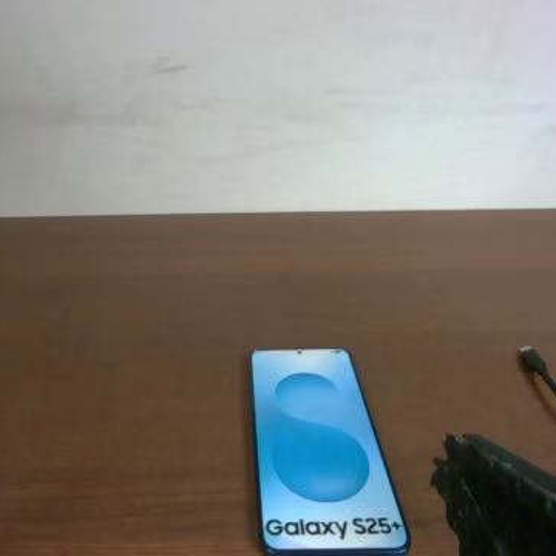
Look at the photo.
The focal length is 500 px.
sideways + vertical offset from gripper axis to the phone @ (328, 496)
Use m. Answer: right: 0.060 m / down: 0.156 m
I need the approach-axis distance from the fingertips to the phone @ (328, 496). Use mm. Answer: 124 mm
